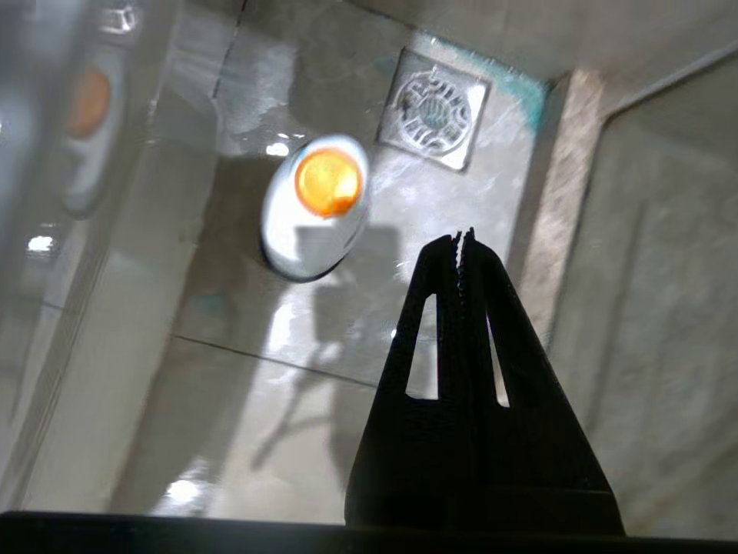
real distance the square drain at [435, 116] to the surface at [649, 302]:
31.0 centimetres
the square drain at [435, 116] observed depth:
52.9 centimetres
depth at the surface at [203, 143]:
50.0 centimetres
